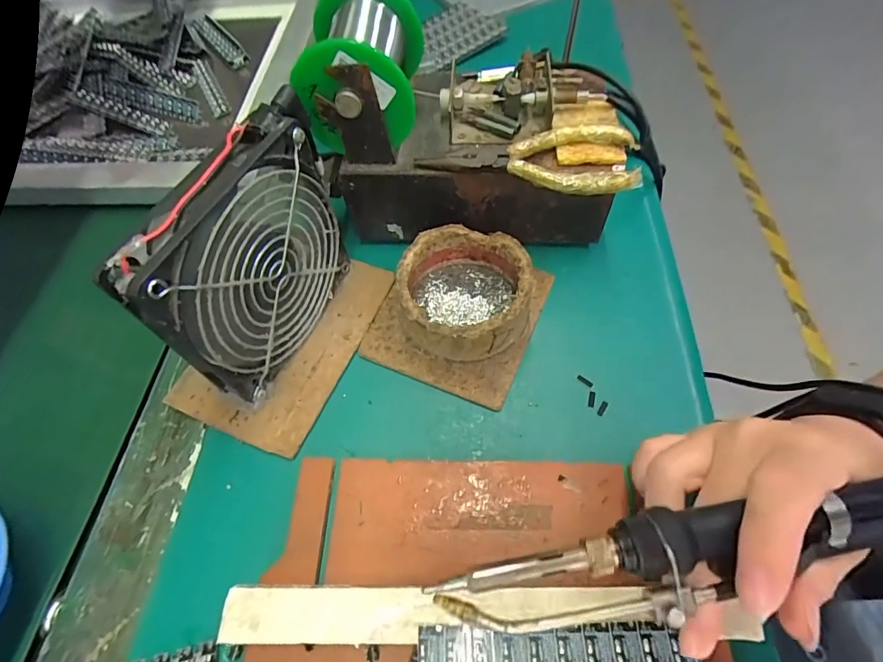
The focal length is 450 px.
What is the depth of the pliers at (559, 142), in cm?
27.6
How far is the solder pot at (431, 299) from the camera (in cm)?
29.1
